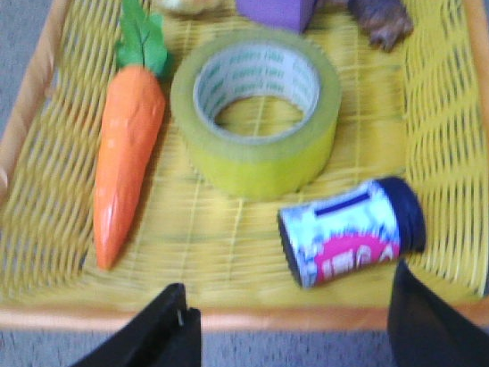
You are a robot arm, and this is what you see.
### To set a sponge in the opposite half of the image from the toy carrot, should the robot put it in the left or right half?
right

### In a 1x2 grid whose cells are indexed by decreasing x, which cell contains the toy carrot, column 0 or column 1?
column 1

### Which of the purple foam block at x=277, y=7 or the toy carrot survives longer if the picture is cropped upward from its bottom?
the purple foam block

